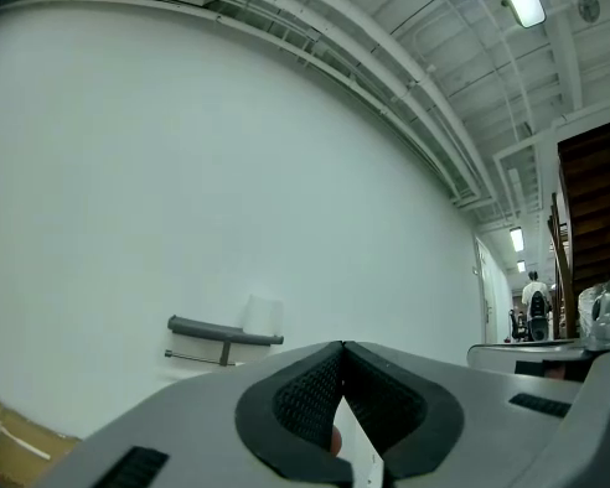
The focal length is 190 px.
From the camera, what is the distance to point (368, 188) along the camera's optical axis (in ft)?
3.237

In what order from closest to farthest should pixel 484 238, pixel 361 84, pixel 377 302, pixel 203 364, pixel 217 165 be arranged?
pixel 203 364
pixel 217 165
pixel 377 302
pixel 361 84
pixel 484 238

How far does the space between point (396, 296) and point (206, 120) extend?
3.798ft

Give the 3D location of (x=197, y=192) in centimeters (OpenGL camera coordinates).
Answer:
(-34.1, 16.2, -56.4)

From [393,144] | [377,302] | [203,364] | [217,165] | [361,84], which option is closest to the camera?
[203,364]

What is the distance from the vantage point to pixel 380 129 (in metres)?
1.307

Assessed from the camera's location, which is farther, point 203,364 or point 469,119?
point 469,119

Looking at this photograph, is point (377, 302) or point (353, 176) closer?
point (377, 302)

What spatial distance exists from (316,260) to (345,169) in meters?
0.541

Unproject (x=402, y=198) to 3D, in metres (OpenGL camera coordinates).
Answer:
(0.661, 0.323, -1.162)

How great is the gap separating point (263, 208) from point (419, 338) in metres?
1.072

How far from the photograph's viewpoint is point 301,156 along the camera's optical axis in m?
0.806

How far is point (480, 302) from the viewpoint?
174.1 centimetres

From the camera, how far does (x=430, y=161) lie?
1.543 m

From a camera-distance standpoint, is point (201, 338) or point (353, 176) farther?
point (353, 176)

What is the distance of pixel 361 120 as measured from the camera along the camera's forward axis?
3.876ft

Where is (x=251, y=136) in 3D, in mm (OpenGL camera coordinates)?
(-227, 429, -707)

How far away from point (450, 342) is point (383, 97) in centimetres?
199.4

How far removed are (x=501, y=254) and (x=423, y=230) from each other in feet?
16.459

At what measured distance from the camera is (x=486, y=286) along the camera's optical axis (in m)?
1.965

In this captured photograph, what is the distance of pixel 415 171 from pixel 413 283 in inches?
42.56

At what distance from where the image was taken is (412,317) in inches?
35.11

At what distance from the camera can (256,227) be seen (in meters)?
0.624
